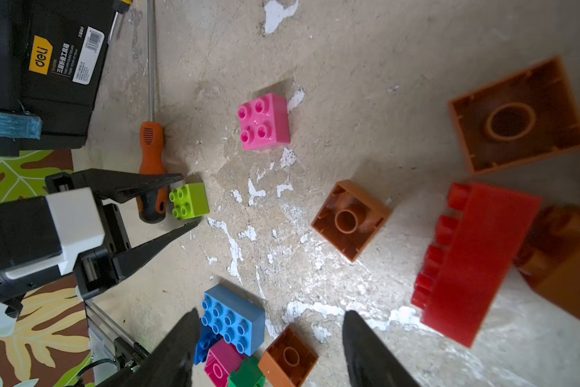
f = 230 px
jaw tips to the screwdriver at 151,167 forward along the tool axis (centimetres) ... 18.1
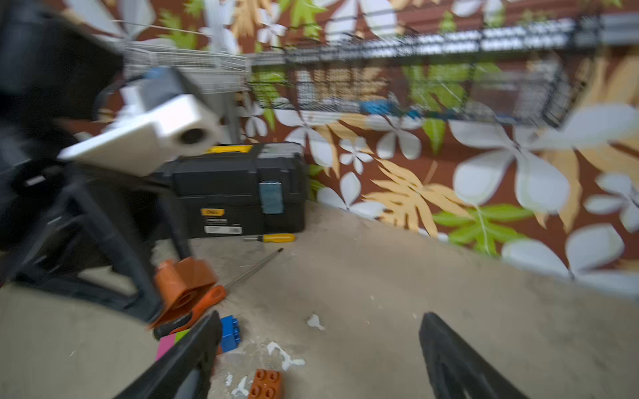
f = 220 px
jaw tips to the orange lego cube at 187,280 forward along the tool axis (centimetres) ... 3.8
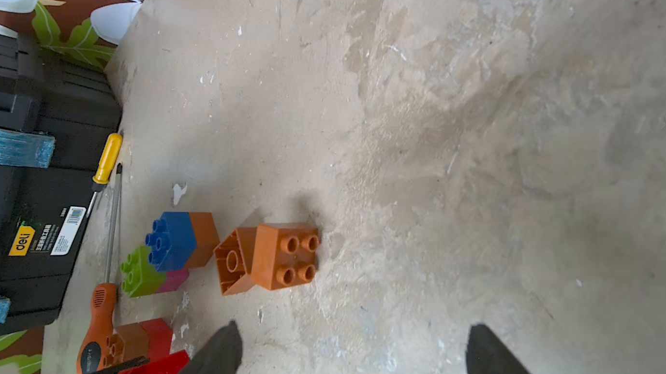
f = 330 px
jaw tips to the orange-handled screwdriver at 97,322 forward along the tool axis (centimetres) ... 19.3
